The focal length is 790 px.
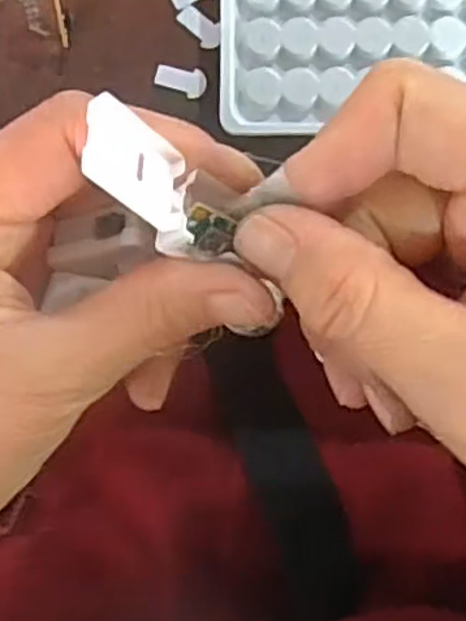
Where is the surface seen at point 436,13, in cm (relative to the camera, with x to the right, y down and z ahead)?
(6.5, -9.4, 24.3)

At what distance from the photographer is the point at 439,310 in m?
0.16

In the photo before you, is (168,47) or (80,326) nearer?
(80,326)

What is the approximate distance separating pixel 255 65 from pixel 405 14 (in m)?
0.05

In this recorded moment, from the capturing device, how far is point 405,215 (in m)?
0.18

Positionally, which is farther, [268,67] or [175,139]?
[268,67]

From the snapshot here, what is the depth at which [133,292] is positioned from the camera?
7.02 inches

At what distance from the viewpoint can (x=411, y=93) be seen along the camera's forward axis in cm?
16.0

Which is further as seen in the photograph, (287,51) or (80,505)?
(80,505)

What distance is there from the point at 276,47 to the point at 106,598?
0.770ft

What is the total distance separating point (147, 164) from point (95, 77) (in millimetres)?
106

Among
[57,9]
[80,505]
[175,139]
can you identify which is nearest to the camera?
[175,139]

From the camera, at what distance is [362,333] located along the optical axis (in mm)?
161

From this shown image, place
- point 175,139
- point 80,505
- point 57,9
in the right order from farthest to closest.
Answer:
1. point 80,505
2. point 57,9
3. point 175,139

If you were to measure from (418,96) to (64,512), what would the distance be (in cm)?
27.3

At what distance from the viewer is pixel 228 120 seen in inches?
9.53

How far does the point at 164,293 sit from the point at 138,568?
8.23 inches

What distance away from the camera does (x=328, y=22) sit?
0.794 feet

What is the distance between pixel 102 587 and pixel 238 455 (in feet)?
0.26

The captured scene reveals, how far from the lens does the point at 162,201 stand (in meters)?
0.17

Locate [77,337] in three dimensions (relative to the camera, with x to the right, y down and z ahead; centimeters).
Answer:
(-3.5, 0.6, 17.9)

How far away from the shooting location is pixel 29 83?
0.26m

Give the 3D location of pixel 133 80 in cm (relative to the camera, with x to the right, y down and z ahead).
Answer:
(-3.4, -7.8, 25.8)
